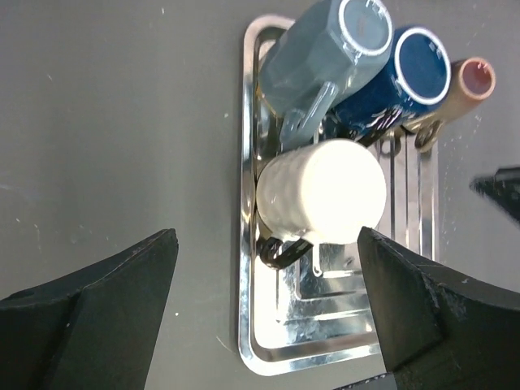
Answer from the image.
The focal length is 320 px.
Query: my fingertips and the cream ribbed mug at column 321, row 191, less than 0.2m apart?
Result: yes
Query: my fingertips and the metal tray at column 248, row 244, less than 0.3m apart?
Result: yes
Query: my fingertips and the grey-blue mug at column 317, row 57, less than 0.08m apart?
Result: no
